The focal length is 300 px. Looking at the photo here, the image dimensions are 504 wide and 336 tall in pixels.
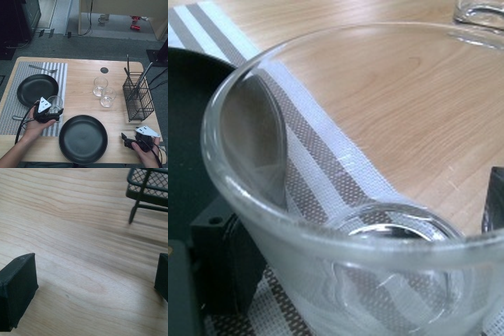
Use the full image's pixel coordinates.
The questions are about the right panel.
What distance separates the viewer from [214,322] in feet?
0.302

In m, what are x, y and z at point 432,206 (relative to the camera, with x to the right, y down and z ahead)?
(0.042, 0.017, 0.130)

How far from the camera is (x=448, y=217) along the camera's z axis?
12.1cm

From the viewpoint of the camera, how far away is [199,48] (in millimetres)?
253

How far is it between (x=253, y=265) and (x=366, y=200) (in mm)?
64

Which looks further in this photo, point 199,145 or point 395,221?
point 199,145

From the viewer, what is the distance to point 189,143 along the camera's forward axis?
16.6 centimetres

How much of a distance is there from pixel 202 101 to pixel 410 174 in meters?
0.125

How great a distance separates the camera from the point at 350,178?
0.144 meters

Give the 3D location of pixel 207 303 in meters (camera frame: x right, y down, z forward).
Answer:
(-0.030, 0.032, 0.075)

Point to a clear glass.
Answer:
(410, 209)

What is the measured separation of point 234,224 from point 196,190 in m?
0.083

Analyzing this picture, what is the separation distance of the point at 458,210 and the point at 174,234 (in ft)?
0.372

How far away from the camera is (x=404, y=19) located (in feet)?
0.930

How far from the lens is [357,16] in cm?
28.8

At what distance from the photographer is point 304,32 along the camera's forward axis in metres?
0.268

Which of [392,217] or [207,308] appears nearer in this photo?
[207,308]

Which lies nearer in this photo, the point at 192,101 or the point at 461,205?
the point at 461,205
